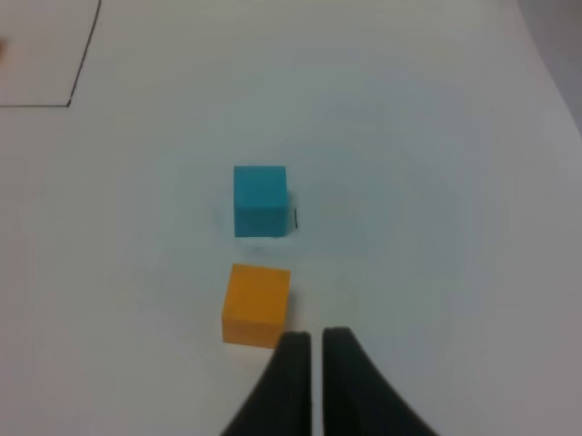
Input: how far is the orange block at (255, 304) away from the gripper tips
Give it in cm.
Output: The fingertips are 23.8 cm from the orange block at (255, 304).
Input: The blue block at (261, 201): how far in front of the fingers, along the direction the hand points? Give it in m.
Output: 0.283 m in the pointing direction.
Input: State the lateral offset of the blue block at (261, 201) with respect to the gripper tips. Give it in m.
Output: Should be 0.024 m left.
